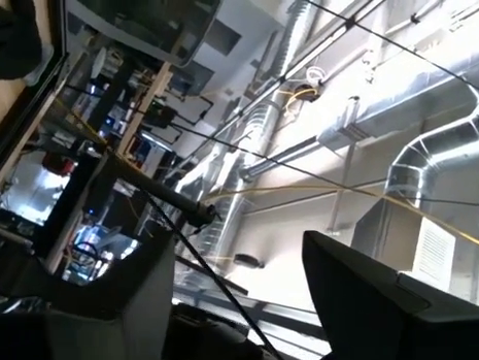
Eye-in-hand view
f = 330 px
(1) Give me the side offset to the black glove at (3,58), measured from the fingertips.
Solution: left: 10.3 inches
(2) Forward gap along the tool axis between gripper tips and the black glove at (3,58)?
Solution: 13.3 inches
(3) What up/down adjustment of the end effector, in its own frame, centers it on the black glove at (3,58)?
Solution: up: 2.7 inches
